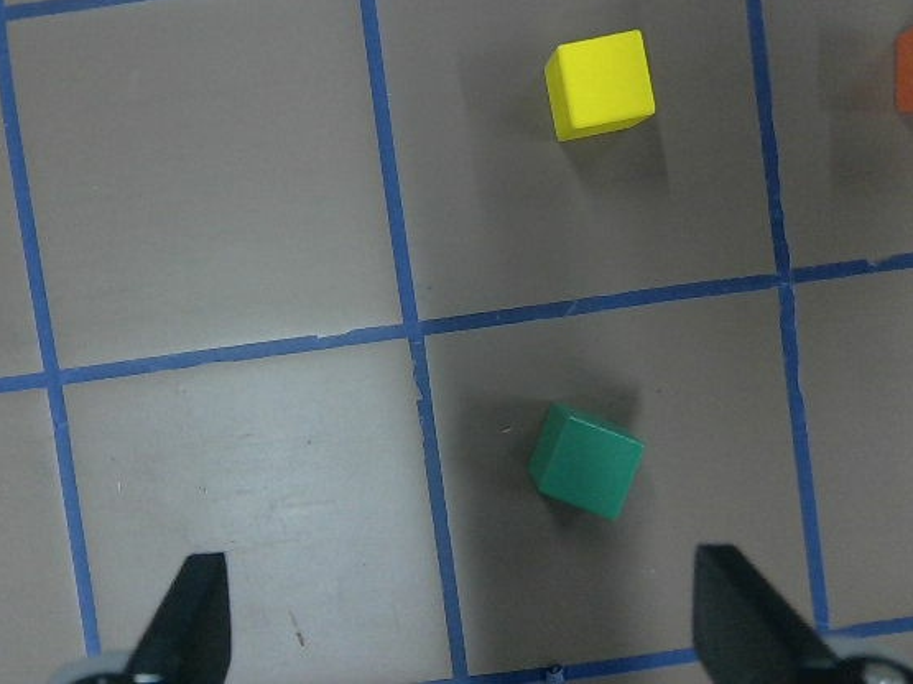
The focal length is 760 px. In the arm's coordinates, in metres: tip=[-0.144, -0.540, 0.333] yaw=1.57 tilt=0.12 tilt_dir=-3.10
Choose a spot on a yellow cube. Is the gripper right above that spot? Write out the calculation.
Yellow cube: at (599, 83)
Where the gripper would land: (422, 385)
Error right in the picture ≈ 0.103 m
Error up in the picture ≈ 0.178 m
Picture right, in the arm's axes = (cos(yaw), sin(yaw)) = (cos(1.57), sin(1.57)) = (0.001, 1.000)
Picture up, in the arm's axes = (-sin(yaw), cos(yaw)) = (-1.000, 0.001)
Move = error right * picture right + error up * picture up = 0.103 * (0.001, 1.000) + 0.178 * (-1.000, 0.001) = (-0.178, 0.103) m
New position = tip + move = (-0.144, -0.540) + (-0.178, 0.103) = (-0.322, -0.437) m
Length of the move = sqrt((-0.178)^2 + 0.103^2) = 0.206 m
Lined up (within 0.02 m)? 0.206 >= 0.02, so no
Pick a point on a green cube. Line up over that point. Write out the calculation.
Green cube: at (588, 459)
Where the gripper would land: (422, 385)
Error right in the picture ≈ 0.094 m
Error up in the picture ≈ -0.040 m
Picture right, in the arm's axes = (cos(yaw), sin(yaw)) = (cos(1.57), sin(1.57)) = (0.001, 1.000)
Picture up, in the arm's axes = (-sin(yaw), cos(yaw)) = (-1.000, 0.001)
Move = error right * picture right + error up * picture up = 0.094 * (0.001, 1.000) + (-0.040) * (-1.000, 0.001) = (0.040, 0.094) m
New position = tip + move = (-0.144, -0.540) + (0.040, 0.094) = (-0.104, -0.446) m
Length of the move = sqrt(0.040^2 + 0.094^2) = 0.102 m
Already lined up (within 0.02 m)? 0.102 >= 0.02, so no
